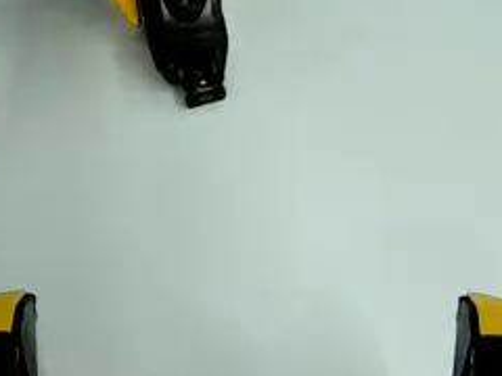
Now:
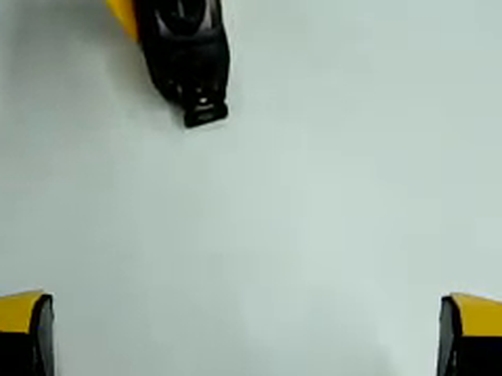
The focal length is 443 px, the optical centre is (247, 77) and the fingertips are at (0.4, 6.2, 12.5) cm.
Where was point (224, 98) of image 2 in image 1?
[222, 80]
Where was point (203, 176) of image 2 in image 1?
[201, 160]
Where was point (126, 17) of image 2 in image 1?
[127, 2]
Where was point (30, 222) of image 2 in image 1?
[36, 200]
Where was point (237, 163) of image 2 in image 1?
[234, 149]
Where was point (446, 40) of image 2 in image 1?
[435, 32]
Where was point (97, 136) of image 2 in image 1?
[98, 119]
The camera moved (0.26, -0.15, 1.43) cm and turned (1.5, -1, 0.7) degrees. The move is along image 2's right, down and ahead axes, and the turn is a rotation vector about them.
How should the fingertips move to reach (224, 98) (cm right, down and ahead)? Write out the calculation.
Match in image 1: (222, 80)
Lens distortion: small
With the camera's turn undone = (222, 80) rotated by (-1.5, 1, -0.7) degrees = (230, 92)
Parallax in x = 230 - 224 = 6 px, too small to triangulate
Depth by eye ≈ 24.0 cm
Right of the camera = (x - centre x) · depth / focal length = (224 - 247) · 24.0 / 443 = -1.2 cm
Down from the camera = (y - centre y) · depth / focal length = (98 - 77) · 24.0 / 443 = 1.1 cm
Offset = (right, down, depth) - fingertips = (-1.2, 1.1, 24.0) - (0.4, 6.2, 12.5) = (-1.6, -5.1, 11.5) cm
If I closed now, would that point be between the fingertips? no
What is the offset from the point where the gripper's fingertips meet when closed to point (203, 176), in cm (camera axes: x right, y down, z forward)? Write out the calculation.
Match in image 1: (201, 160)
Lens distortion: small
With the camera's turn undone = (201, 160) rotated by (-1.5, 1, -0.7) degrees = (210, 172)
Parallax in x = 210 - 203 = 7 px, too small to triangulate
Depth by eye ≈ 20.9 cm
Right of the camera = (x - centre x) · depth / focal length = (203 - 247) · 20.9 / 443 = -2.1 cm
Down from the camera = (y - centre y) · depth / focal length = (176 - 77) · 20.9 / 443 = 4.7 cm
Offset = (right, down, depth) - fingertips = (-2.1, 4.7, 20.9) - (0.4, 6.2, 12.5) = (-2.5, -1.5, 8.4) cm
If I closed now, would that point be between the fingertips? no
